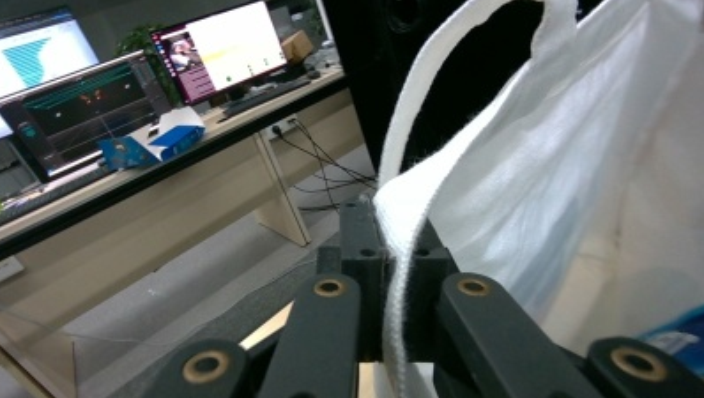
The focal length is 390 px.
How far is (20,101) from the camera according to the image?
1.60 m

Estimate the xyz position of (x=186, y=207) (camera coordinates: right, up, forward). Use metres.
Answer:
(-0.739, -0.039, 1.700)

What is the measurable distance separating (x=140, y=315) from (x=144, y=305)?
0.09m

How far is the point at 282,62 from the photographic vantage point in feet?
7.28

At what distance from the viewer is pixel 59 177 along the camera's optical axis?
175.8 cm

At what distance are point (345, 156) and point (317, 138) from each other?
302mm

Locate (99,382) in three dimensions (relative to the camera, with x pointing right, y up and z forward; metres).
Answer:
(-1.122, -0.818, 1.678)

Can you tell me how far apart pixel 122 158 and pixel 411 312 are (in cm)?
162.0

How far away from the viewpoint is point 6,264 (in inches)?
52.27

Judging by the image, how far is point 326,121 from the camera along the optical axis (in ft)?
6.63

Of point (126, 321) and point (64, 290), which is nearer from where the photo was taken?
point (64, 290)

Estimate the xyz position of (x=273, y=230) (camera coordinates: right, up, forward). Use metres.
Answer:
(-0.504, -0.203, 2.449)

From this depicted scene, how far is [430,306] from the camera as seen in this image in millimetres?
82

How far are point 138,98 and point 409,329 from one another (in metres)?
2.15

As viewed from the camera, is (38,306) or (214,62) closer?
(38,306)

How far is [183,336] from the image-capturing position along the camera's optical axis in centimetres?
179.2

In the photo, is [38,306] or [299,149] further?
[299,149]

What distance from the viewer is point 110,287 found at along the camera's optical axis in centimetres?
158.4

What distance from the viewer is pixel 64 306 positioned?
149.3 cm

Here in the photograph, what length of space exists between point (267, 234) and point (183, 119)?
995mm

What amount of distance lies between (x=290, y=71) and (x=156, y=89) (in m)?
0.72
